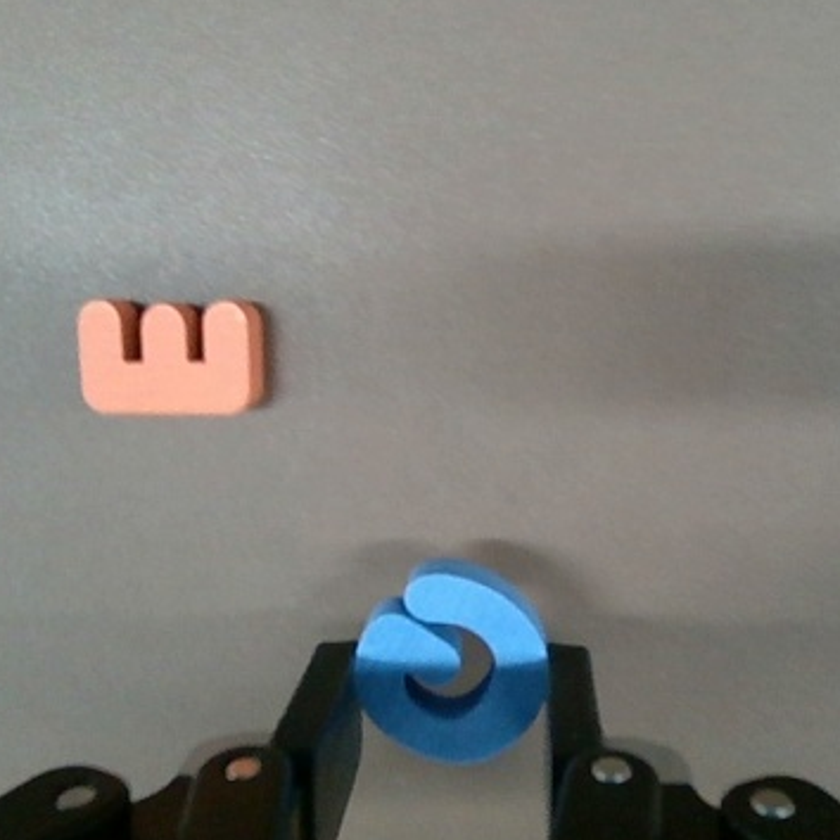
1. What's the grasp width for the orange letter at (169, 354)? A rough figure will do. Write numbers in words.
two centimetres
2. real length of the orange letter at (169, 354)? A rough figure will do. Write numbers in words.
three centimetres
3. what depth is the round blue letter at (449, 665) at
A rough figure will do. Write numbers in words.
fifteen centimetres
